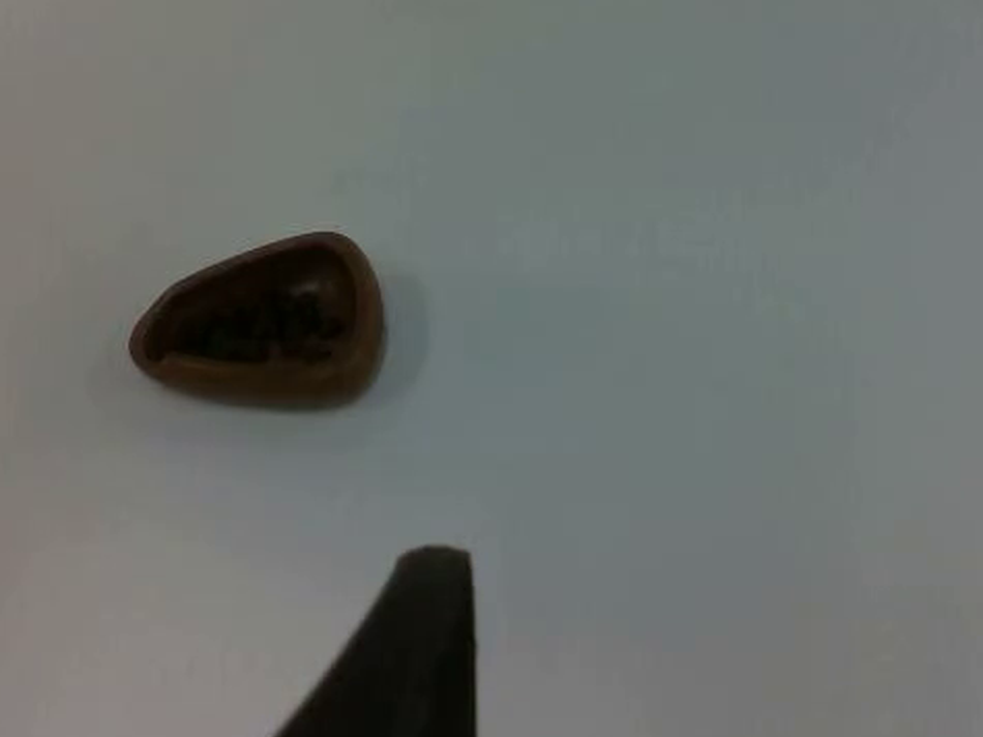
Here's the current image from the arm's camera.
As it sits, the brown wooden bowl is 2.3 cm tall.
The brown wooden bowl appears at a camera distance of 49.7 cm.
